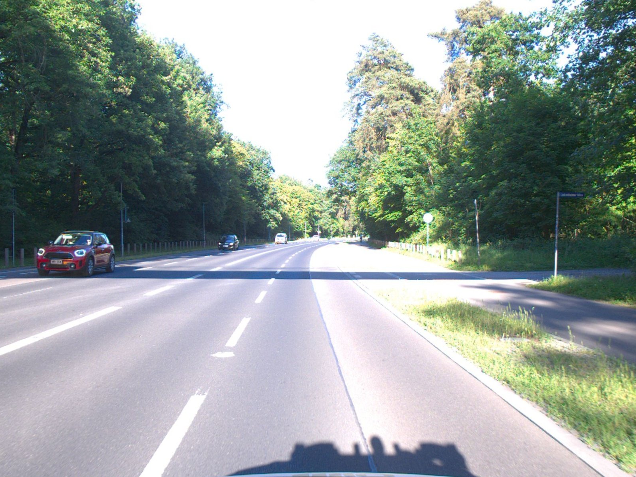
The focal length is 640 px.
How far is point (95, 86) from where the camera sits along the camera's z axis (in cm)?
2863

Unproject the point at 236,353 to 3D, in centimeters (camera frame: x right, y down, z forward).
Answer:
(-107, 144, 840)

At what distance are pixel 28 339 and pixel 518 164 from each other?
105 feet

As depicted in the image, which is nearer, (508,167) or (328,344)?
(328,344)

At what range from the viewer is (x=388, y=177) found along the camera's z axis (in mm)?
64769

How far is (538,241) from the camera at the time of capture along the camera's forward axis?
113ft

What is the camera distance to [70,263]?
2278 cm

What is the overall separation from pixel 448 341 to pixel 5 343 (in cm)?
650

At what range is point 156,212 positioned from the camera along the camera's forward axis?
64.9 metres

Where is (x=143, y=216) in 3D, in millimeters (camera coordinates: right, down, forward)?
(-16479, -1939, 60446)

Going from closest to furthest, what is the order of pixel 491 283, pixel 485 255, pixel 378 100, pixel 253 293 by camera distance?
pixel 253 293 < pixel 491 283 < pixel 485 255 < pixel 378 100

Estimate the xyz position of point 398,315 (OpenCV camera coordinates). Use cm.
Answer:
(165, 149, 1308)

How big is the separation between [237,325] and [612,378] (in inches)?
246

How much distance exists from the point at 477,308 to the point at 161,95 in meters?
39.7

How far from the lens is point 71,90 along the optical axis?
2818 cm

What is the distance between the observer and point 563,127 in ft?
124

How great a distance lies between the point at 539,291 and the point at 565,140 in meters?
20.0

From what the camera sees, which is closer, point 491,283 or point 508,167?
point 491,283

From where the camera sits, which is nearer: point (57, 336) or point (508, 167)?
point (57, 336)

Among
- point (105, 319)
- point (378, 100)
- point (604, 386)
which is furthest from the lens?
point (378, 100)

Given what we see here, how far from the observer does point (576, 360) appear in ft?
26.2

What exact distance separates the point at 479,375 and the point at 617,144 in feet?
49.9

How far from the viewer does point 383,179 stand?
63.3 metres
